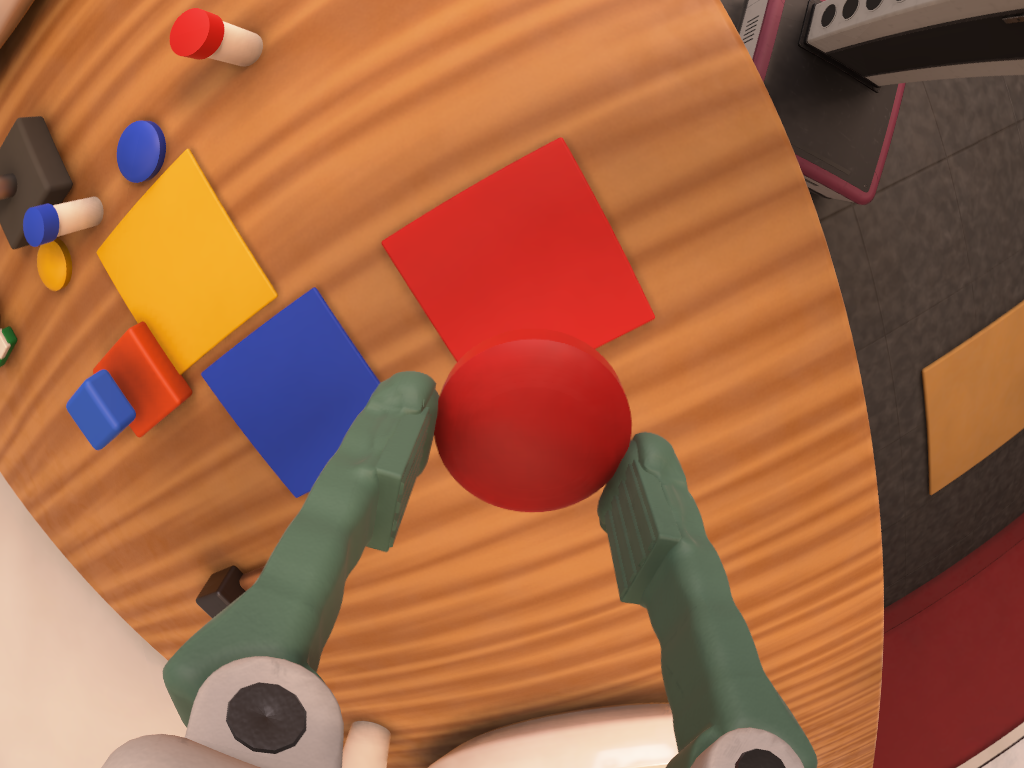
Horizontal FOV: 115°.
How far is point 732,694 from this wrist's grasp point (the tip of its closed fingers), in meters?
0.082

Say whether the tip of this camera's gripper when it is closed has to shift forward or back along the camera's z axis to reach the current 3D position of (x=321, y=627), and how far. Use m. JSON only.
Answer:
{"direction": "back", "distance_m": 0.067}

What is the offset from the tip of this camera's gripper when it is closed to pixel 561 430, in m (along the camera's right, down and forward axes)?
(0.009, -0.007, -0.013)

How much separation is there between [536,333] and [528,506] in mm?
46

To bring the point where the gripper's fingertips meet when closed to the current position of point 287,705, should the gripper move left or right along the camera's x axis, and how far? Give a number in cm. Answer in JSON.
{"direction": "left", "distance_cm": 2.8}

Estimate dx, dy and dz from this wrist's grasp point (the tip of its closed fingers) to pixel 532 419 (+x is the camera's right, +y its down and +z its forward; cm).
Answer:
(0.2, -1.0, -1.4)

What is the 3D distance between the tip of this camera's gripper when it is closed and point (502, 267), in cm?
22.2

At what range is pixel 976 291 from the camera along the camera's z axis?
1173mm

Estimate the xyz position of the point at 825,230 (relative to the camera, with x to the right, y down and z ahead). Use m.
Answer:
(0.841, -0.412, 1.150)

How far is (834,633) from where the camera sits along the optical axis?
19.72 inches

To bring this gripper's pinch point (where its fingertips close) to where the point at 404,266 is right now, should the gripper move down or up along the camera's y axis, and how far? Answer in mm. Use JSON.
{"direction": "up", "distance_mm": 99}

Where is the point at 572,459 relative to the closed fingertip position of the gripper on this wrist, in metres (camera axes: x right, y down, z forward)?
(0.012, 0.000, -0.009)

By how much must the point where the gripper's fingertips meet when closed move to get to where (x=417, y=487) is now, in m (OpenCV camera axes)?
(-0.082, 0.068, 0.281)

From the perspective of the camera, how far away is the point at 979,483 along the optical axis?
148.4cm

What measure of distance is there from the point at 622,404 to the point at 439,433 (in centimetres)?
4.6

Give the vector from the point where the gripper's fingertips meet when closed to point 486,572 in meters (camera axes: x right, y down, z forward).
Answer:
(-0.027, 0.157, 0.320)

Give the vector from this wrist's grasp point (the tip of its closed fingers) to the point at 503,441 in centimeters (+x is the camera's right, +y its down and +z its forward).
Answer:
(-0.5, -0.5, -1.1)

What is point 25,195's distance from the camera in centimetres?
27.7

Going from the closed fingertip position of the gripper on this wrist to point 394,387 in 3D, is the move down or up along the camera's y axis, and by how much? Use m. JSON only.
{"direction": "up", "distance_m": 0.018}

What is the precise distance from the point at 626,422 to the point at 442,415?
1.78 inches
